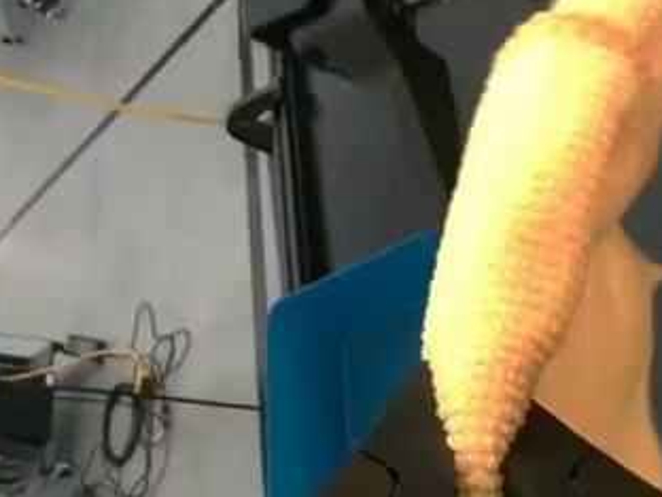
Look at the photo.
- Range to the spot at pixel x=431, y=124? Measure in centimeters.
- The spot at pixel x=431, y=124 sits about 21.6 centimeters away.
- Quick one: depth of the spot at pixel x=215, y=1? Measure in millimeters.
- That's 2830 millimeters.
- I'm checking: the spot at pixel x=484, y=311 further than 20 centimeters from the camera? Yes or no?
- No
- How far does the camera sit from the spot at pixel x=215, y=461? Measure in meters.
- It's 2.069 meters away.
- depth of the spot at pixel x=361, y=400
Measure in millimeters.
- That's 480 millimeters.
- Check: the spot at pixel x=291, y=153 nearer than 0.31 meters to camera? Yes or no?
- No
